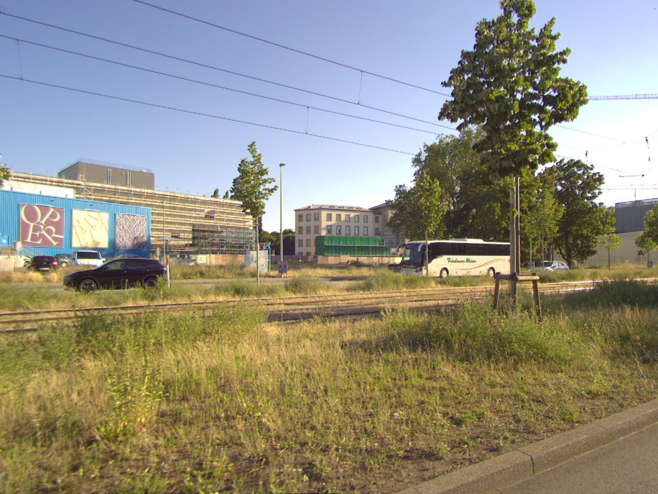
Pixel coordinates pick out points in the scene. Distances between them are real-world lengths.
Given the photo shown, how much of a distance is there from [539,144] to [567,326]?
3198 mm

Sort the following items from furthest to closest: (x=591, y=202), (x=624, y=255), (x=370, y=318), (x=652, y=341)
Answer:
(x=624, y=255)
(x=591, y=202)
(x=370, y=318)
(x=652, y=341)

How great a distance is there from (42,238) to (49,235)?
80cm

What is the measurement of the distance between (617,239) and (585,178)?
26.0 metres

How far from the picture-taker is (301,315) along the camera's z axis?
9150mm

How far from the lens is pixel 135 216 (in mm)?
53628

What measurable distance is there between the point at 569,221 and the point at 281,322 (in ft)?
209

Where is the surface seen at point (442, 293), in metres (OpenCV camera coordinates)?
(4.18, 1.65, 15.11)

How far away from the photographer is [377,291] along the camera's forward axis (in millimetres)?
15965

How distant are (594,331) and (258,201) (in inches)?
508

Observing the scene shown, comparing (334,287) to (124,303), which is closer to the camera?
(124,303)

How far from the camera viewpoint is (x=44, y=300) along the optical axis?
1117 cm

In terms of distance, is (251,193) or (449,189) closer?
(251,193)

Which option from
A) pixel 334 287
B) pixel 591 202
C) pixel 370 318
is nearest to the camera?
pixel 370 318

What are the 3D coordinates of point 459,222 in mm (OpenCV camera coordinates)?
(18462, -3277, 58064)

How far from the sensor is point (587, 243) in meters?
60.1

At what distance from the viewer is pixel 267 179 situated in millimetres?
17598

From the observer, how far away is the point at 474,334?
618cm

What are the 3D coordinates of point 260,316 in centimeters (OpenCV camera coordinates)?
(-129, 126, 755)

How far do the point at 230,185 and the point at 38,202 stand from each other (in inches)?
1523

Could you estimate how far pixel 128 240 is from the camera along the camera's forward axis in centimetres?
5271

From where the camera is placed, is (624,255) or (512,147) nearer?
(512,147)

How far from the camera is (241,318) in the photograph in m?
6.73
